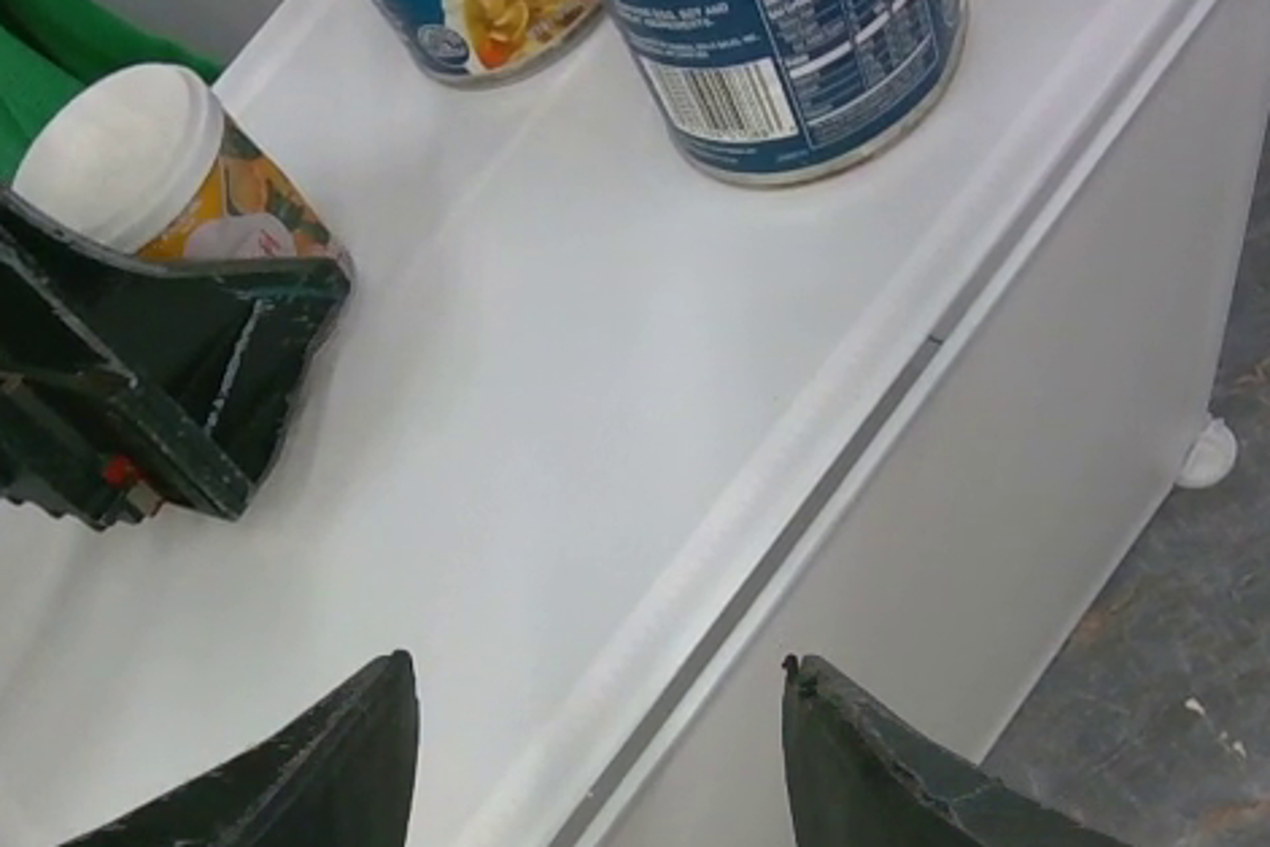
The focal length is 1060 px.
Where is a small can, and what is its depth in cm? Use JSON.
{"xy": [791, 44], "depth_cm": 23.6}
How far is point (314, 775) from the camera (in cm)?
10.0
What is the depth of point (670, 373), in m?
0.27
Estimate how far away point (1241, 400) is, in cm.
51.0
